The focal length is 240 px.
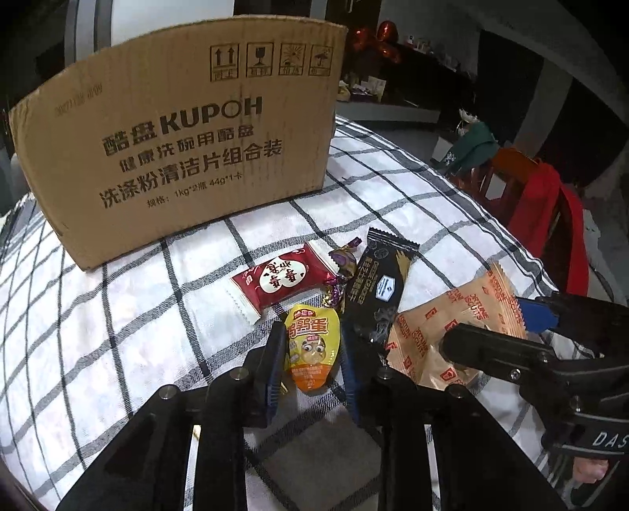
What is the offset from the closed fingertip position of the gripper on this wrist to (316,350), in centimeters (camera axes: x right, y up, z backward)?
(0.2, -0.6, 1.7)

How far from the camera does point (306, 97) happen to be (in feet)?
0.449

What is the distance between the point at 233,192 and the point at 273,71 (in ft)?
0.308

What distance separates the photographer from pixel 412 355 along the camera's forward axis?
0.369 feet

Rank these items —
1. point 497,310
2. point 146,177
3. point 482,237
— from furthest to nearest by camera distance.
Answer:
1. point 482,237
2. point 146,177
3. point 497,310

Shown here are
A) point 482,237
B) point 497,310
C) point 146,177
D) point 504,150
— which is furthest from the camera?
point 504,150

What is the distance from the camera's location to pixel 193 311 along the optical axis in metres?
0.137

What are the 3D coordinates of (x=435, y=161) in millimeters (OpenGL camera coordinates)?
(1016, 870, -1662)

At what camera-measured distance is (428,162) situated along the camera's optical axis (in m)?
1.997

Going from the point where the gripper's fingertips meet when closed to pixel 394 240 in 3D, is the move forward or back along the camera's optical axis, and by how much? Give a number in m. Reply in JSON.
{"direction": "forward", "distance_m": 0.049}

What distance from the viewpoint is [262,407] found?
0.223 feet

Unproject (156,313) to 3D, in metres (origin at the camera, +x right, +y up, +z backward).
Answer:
(-0.101, -0.030, -0.132)

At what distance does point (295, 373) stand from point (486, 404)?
133 mm

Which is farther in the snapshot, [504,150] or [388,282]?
[504,150]

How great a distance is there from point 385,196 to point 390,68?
2.780m

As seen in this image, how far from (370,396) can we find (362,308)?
74mm

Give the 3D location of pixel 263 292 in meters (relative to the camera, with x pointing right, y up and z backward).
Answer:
(-0.027, -0.014, -0.132)

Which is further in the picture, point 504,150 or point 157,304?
point 504,150

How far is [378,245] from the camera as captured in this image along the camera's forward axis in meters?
0.175

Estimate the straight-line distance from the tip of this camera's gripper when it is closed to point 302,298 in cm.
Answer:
2.7

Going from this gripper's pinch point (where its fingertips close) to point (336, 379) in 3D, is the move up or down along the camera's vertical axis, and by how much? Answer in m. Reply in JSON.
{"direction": "down", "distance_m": 0.026}

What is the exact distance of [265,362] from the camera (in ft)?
0.286

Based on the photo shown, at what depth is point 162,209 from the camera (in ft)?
0.478

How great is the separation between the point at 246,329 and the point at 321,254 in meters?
0.066

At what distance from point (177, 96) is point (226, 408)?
15.1 cm

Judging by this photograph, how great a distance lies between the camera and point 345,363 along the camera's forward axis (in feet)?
0.300
